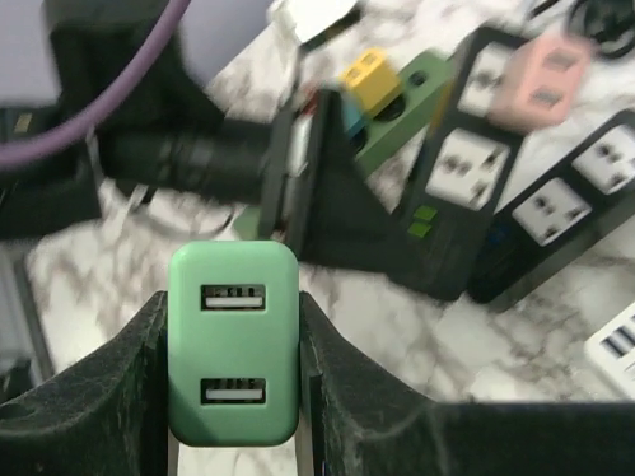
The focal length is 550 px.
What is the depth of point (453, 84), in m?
0.303
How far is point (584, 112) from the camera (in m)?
0.432
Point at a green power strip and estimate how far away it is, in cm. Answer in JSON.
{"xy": [406, 117], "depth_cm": 48.9}
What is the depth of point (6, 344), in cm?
67.4
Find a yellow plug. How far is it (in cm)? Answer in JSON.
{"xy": [368, 79], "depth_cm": 46.9}
